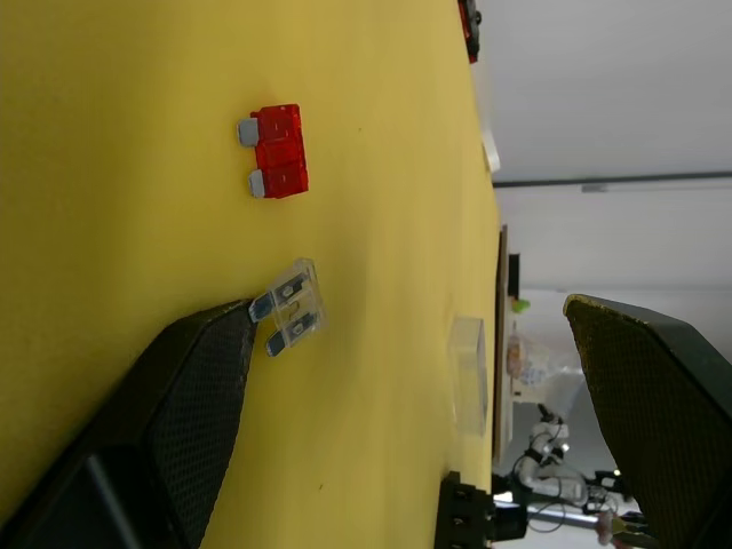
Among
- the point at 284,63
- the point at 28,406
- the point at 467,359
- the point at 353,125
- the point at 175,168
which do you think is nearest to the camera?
the point at 28,406

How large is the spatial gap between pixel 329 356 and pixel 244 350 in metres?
0.046

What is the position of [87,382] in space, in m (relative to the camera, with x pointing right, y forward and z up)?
(-0.039, 0.062, -0.015)

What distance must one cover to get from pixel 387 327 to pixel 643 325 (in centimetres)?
11.6

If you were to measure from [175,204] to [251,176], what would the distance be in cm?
2.1

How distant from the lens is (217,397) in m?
0.074

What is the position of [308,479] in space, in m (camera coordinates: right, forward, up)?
(-0.015, 0.116, -0.053)

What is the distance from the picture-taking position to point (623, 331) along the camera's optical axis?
0.076 m

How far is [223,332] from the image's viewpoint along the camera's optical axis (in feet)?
0.254

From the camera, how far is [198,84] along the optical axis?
83 millimetres

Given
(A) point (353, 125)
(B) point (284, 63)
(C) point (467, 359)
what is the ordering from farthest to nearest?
(C) point (467, 359) > (A) point (353, 125) > (B) point (284, 63)

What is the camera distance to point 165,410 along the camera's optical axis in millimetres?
59

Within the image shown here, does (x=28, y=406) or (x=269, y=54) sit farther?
(x=269, y=54)

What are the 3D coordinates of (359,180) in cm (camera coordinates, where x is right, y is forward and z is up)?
(-0.2, 15.4, 3.2)

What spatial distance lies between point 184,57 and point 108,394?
5.8cm

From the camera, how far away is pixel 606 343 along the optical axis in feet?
0.271

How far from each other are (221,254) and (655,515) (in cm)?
8.7

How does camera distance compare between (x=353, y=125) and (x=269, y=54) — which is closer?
(x=269, y=54)

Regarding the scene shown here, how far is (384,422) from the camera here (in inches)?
6.98

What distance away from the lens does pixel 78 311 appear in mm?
62

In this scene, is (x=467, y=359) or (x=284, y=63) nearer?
(x=284, y=63)

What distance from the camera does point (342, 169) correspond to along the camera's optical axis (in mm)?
140

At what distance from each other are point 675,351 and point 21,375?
0.089 meters
